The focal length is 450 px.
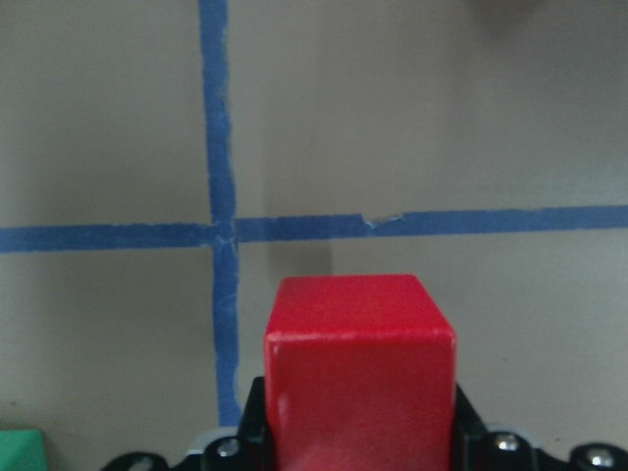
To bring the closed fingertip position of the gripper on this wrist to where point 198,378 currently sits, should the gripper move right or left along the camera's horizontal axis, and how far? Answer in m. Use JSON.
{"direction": "left", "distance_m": 0.062}

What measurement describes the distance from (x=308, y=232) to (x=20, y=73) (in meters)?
0.116

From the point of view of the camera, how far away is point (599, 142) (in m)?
0.183

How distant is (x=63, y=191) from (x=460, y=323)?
0.550 ft

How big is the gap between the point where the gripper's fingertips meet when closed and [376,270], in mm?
53

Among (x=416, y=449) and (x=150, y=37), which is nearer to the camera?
(x=416, y=449)

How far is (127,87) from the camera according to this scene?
0.162 m

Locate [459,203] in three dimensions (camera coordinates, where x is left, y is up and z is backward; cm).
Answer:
(-5.8, 1.4, -18.4)

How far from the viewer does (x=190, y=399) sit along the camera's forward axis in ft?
0.636

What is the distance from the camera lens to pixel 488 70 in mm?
172

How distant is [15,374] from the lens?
0.603 feet

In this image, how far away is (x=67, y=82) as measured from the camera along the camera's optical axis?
0.524 ft

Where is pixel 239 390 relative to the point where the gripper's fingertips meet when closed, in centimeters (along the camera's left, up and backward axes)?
(4.5, -0.8, -3.5)

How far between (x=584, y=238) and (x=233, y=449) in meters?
0.165

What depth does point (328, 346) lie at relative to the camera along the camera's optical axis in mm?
125

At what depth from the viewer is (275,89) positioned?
16.7cm

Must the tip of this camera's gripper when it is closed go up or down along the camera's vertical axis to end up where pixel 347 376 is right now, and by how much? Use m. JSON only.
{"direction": "up", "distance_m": 0.019}

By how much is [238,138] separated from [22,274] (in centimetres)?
9.8

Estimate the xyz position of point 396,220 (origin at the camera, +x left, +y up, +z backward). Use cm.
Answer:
(-3.2, 0.7, -18.3)

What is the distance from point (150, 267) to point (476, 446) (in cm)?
13.0

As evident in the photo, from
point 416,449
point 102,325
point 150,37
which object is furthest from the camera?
point 102,325

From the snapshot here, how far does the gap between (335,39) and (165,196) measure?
0.280 ft

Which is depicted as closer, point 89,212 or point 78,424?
point 89,212

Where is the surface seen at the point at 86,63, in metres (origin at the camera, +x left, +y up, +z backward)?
(0.080, 0.061, -0.159)

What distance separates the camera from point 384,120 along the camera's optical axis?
6.81 inches

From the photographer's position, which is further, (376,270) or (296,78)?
(376,270)

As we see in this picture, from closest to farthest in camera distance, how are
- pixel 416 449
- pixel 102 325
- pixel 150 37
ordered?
pixel 416 449
pixel 150 37
pixel 102 325
